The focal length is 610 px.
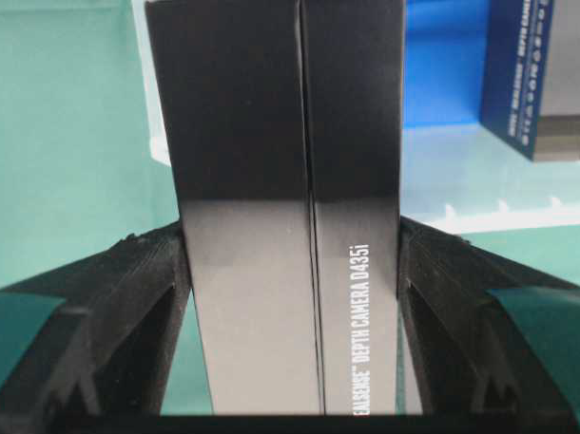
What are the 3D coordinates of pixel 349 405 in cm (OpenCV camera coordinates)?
(1.6, 5.2, 16.9)

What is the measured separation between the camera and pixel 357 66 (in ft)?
0.417

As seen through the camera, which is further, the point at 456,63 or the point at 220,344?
the point at 456,63

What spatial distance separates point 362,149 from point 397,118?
0.010 meters

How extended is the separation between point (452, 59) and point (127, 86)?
23.7cm

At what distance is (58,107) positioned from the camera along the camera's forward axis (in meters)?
0.440

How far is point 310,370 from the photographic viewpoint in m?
0.164

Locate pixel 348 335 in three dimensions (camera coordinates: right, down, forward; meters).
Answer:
(0.015, 0.031, 0.159)

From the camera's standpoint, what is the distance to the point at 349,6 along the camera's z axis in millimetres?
121

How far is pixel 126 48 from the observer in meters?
0.430

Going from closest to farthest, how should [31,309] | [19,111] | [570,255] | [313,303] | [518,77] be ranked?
[31,309] < [313,303] < [518,77] < [19,111] < [570,255]

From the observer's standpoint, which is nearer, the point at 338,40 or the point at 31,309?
the point at 31,309

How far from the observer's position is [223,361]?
162mm

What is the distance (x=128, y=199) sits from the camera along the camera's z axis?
47.3 cm

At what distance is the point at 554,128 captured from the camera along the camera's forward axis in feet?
1.204

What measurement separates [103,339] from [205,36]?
0.207 feet

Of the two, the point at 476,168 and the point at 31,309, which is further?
the point at 476,168

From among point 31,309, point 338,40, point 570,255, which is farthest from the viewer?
point 570,255

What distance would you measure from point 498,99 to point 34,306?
0.381m

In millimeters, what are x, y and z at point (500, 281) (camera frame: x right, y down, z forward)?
(38, 12, 110)

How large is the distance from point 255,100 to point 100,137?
1.149 feet

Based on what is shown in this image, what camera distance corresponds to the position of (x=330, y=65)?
0.416ft

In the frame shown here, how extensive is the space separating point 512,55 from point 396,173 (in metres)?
0.295
